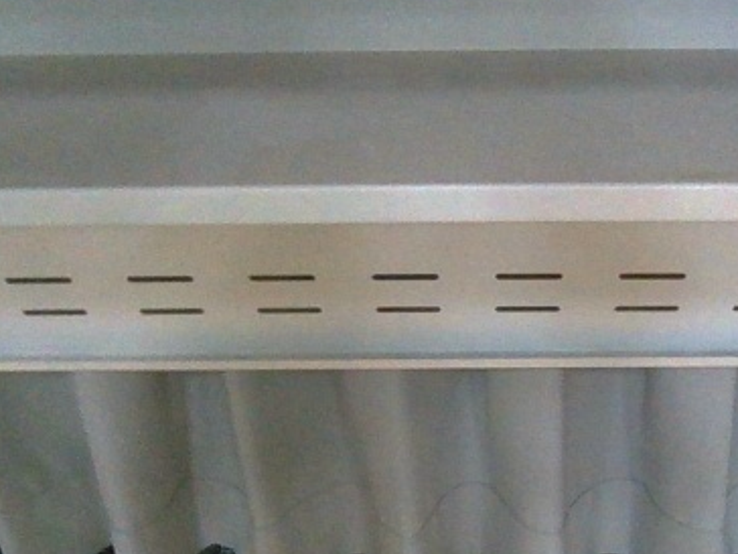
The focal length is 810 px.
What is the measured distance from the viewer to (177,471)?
751 millimetres

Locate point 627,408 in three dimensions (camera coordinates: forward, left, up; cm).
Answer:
(70.2, -23.3, -11.8)

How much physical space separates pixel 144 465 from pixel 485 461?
0.31 metres

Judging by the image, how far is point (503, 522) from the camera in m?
0.72

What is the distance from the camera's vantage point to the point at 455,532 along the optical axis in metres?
0.74

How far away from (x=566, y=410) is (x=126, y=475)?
1.290ft

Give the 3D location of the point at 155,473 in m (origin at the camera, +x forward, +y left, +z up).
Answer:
(0.738, 0.192, -0.178)

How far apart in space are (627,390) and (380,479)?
0.770 feet

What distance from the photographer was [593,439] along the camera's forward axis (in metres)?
0.71

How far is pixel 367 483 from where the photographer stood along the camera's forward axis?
2.496 ft

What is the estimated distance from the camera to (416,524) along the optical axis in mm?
716

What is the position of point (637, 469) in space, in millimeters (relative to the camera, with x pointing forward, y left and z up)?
(722, -252, -180)

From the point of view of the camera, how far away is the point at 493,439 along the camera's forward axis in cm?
69.0

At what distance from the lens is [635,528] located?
2.406 feet

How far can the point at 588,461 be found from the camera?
72.0cm
